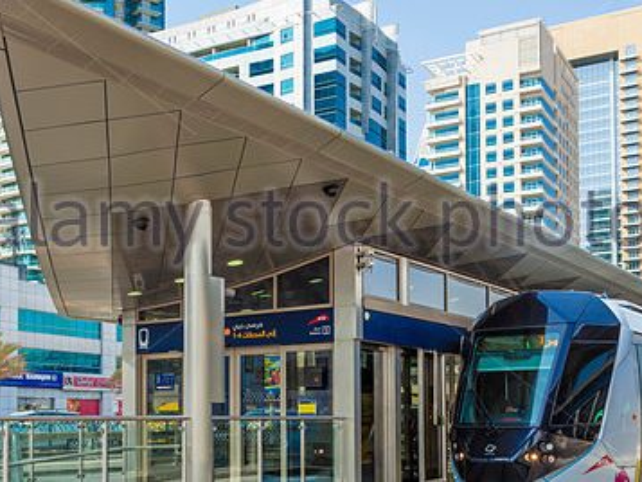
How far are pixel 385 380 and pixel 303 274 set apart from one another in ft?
6.45

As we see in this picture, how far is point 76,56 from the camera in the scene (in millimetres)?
8888

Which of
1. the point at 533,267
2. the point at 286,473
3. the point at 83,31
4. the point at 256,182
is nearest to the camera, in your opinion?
the point at 83,31

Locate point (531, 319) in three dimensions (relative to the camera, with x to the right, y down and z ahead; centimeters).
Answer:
(262, 97, 1405)

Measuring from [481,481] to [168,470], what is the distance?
12.3ft

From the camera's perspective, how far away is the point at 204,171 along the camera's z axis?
11.9 meters

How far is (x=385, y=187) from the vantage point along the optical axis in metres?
13.7

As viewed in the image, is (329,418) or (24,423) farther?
(329,418)

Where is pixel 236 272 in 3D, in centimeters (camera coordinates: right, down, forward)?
(-128, 48, 1704)

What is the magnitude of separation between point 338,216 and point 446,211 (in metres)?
1.64

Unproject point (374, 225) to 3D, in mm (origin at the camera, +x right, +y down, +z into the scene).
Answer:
(725, -206, 15184)

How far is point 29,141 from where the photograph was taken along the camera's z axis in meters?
10.6

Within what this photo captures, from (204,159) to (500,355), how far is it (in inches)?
189

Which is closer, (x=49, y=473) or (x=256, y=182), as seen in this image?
(x=49, y=473)

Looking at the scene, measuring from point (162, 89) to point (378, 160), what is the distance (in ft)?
11.9

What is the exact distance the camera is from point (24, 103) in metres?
9.67

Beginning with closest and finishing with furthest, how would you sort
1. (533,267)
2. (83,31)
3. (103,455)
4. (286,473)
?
(83,31) < (103,455) < (286,473) < (533,267)

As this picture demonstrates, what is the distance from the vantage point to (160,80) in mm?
9602

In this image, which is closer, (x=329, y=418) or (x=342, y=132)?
(x=342, y=132)

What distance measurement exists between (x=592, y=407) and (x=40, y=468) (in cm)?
643

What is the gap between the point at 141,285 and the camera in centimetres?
1764

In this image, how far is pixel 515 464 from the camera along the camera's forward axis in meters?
12.9

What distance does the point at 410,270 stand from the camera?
1740 cm
